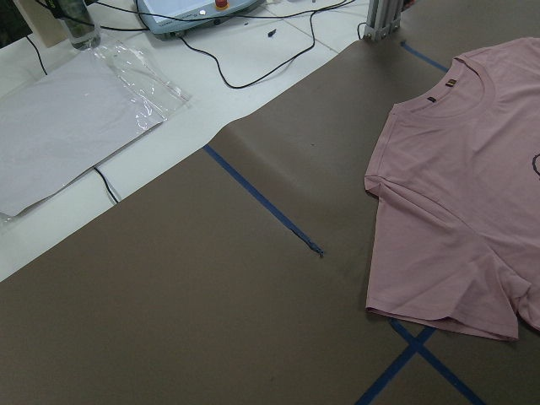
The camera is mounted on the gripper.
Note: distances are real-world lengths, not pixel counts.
What's the distance between the point at (152, 337) and the point at (465, 97)? -> 0.582 m
What's the camera's distance to the point at (121, 67)? -> 0.878 m
which is nearer, the point at (307, 339) or the point at (12, 247) -> the point at (307, 339)
closer one? the point at (237, 129) / the point at (152, 337) -> the point at (152, 337)
Depth estimate for the point at (475, 164), please. -> 0.558 m
distance from camera to the point at (465, 97)? -> 0.628 m
